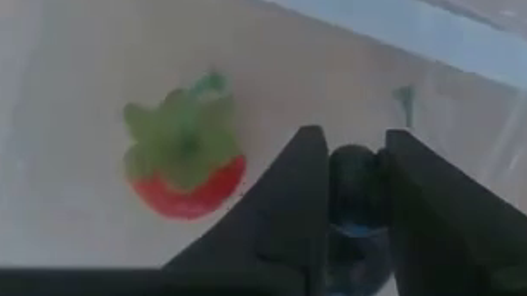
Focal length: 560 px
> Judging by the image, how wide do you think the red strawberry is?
approximately 3.0 centimetres
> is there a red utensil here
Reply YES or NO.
NO
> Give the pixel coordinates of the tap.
not in the image
